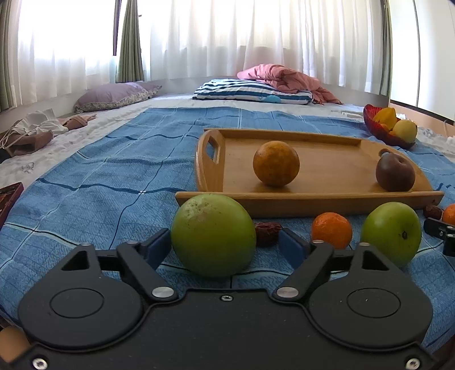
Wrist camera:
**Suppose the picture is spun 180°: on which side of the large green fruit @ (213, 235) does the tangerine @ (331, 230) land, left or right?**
left

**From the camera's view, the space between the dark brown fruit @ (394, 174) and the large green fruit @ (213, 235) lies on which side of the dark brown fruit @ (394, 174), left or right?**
left

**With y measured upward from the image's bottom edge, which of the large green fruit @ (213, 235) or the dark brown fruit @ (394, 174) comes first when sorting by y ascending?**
the large green fruit

